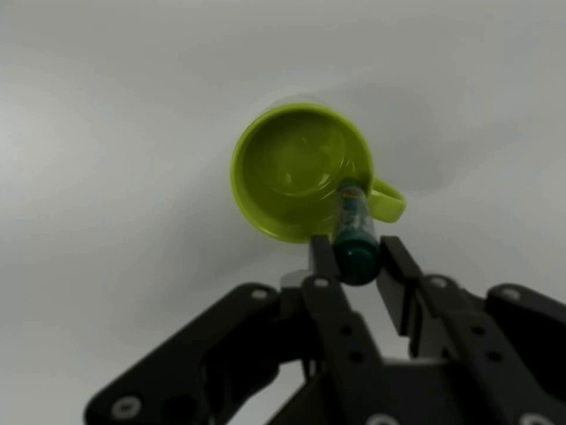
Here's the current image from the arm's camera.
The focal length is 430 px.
Q: From where this photo was taken, how far away is the cup @ column 283, row 153 (inches)?
A: 12.4
Q: Give me the range from the camera to pixel column 466, row 337. (in inches)
A: 3.8
Q: How far is the cup @ column 283, row 153 from pixel column 453, row 351 (inches)?
A: 9.3
